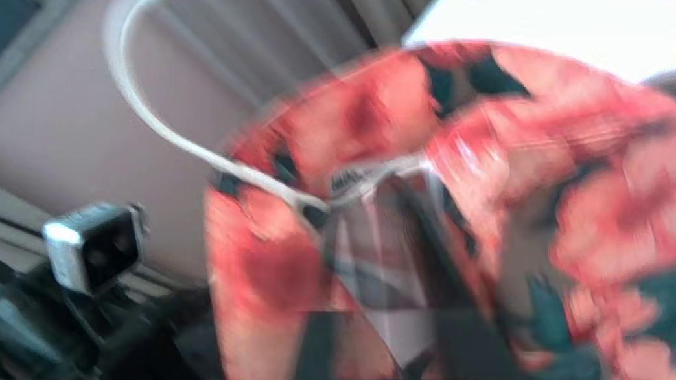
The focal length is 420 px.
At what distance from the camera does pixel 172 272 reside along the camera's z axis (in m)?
1.637

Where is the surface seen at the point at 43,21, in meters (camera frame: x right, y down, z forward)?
(-0.825, -0.475, 1.172)

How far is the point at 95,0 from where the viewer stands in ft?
3.981

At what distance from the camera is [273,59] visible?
1526 millimetres

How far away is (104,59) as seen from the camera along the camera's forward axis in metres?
1.273

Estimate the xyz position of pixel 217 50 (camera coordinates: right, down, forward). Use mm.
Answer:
(-406, -474, 1418)

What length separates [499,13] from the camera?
2.735 feet

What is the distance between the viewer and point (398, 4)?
150.7 cm

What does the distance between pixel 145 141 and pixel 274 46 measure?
22.01 inches

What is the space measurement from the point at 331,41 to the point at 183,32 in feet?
1.788

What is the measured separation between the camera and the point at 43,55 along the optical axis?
1.196m

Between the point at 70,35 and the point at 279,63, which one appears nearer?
the point at 70,35

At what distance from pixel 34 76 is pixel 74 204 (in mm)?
405

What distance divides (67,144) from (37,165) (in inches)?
4.09

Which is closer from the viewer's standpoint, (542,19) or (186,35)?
(542,19)

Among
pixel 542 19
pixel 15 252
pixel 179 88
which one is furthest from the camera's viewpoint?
pixel 179 88

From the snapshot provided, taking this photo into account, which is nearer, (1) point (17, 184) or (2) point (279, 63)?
(1) point (17, 184)

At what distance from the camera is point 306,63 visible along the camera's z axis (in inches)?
62.65

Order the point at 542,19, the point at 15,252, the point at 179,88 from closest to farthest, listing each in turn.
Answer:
the point at 542,19 < the point at 15,252 < the point at 179,88

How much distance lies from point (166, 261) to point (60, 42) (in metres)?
0.823

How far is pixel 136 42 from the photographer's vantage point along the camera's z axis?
1302 millimetres

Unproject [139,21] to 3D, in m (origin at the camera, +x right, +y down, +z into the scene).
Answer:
(-0.610, -0.520, 1.290)

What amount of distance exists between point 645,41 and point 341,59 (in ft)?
3.747
